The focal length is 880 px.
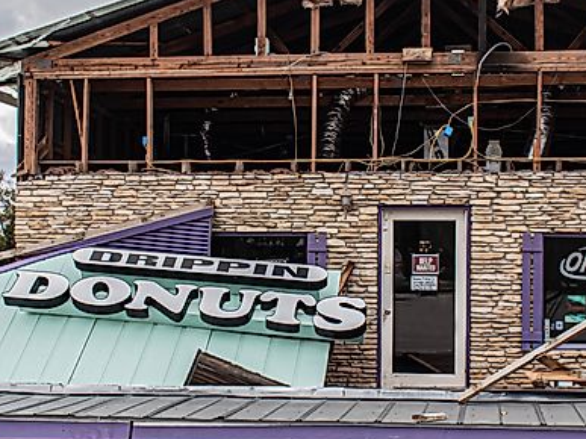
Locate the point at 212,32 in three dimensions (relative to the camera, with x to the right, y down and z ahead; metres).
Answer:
(-1.05, -2.46, 11.75)

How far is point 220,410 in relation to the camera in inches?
297

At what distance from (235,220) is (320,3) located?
2928 mm

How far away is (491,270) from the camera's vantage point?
1029 centimetres

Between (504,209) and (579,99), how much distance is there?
3.25 m

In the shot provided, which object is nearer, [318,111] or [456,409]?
[456,409]

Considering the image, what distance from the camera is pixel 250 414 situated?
7.41m

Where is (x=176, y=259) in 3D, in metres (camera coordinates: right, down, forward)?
(-1.27, 0.44, 9.73)

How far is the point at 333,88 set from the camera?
36.9 ft

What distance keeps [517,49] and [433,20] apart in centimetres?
208

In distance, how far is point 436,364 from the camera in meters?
10.5

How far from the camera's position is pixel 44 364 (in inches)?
357

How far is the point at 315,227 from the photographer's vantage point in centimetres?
1068

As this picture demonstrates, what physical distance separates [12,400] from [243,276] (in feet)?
8.89

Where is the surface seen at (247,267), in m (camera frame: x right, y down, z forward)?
(-0.50, 0.52, 9.72)

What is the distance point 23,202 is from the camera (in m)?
11.2

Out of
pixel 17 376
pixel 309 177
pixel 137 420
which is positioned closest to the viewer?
pixel 137 420

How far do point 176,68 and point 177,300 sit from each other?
332 centimetres

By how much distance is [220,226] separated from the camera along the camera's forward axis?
10830 mm

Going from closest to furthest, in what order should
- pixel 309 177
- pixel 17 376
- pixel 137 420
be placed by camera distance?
pixel 137 420, pixel 17 376, pixel 309 177

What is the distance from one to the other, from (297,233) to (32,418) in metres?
4.34

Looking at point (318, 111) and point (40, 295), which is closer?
point (40, 295)

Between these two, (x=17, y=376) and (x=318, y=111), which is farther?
(x=318, y=111)
